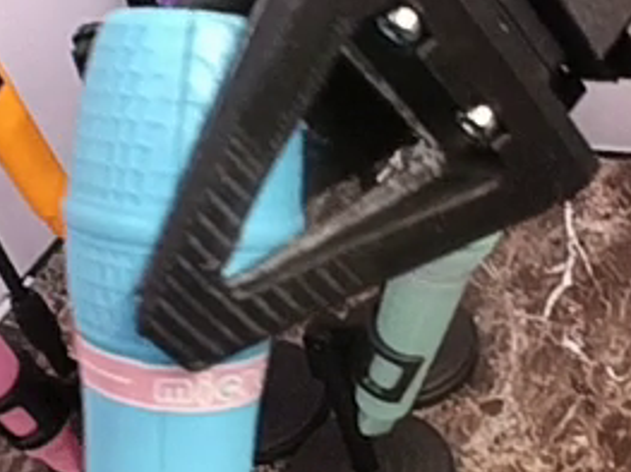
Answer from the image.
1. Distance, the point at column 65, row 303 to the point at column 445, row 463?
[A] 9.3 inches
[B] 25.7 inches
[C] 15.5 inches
C
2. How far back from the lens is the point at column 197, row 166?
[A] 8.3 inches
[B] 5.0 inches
B
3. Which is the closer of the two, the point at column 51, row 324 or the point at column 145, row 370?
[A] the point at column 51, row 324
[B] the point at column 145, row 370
B
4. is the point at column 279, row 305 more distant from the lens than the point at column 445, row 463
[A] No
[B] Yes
A
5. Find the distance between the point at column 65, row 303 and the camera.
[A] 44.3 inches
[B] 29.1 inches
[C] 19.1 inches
B
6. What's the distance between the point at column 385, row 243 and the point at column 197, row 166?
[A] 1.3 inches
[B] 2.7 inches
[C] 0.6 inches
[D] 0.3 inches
A
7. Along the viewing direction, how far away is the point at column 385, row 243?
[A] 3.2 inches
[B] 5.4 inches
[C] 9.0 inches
B
